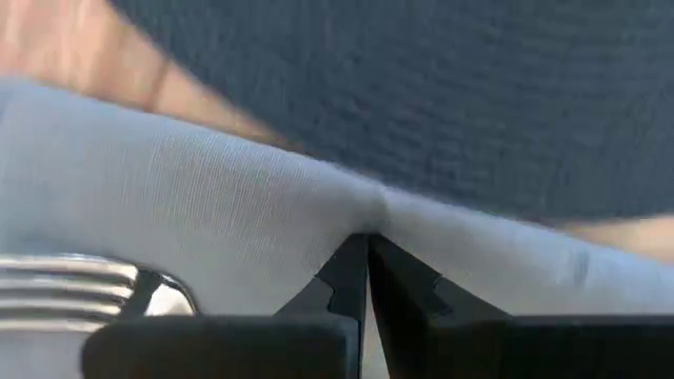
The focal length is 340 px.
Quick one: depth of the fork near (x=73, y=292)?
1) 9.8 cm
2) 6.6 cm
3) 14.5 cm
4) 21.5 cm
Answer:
1
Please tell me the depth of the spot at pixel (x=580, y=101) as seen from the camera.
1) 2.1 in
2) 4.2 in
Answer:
2
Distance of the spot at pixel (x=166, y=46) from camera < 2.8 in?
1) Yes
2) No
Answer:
2
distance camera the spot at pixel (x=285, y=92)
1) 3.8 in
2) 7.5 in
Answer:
1
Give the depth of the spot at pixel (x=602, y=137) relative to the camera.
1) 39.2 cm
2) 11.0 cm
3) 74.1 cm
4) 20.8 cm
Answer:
2
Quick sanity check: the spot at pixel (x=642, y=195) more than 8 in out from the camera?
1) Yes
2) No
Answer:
2
